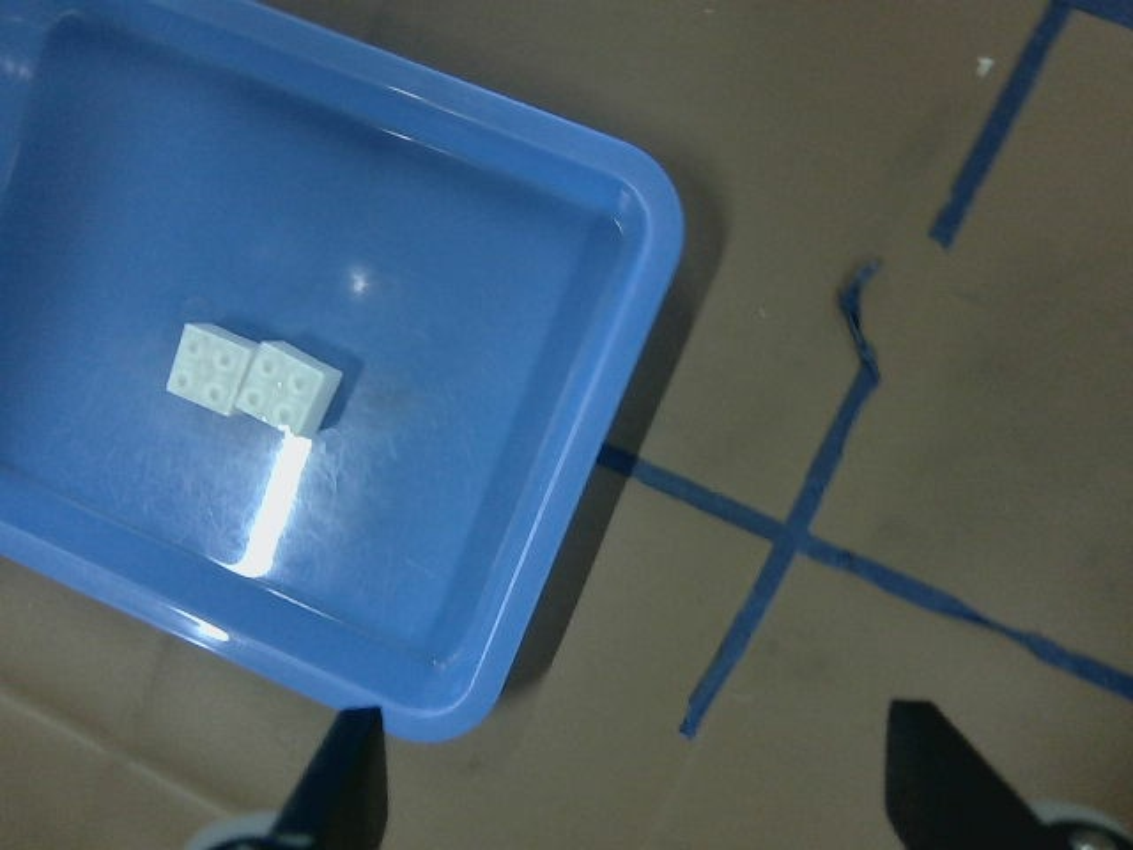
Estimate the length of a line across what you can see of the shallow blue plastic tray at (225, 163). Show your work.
True span ≈ 26.4 cm
Edge pixels: (138, 615), (373, 48)
Span in pixels = √((373 - 138)² + (615 - 48)²) = 614 px
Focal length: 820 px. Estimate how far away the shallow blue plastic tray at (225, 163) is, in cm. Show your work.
Distance = focal length · true span / span in pixels = 820 · 26.4 / 614 = 35.3 cm
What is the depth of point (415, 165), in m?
0.354
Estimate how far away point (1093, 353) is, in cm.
32.3
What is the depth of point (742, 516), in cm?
35.0
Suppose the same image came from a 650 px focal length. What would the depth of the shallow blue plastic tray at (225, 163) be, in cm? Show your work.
Distance = focal length · true span / span in pixels = 650 · 26.4 / 614 = 27.9 cm
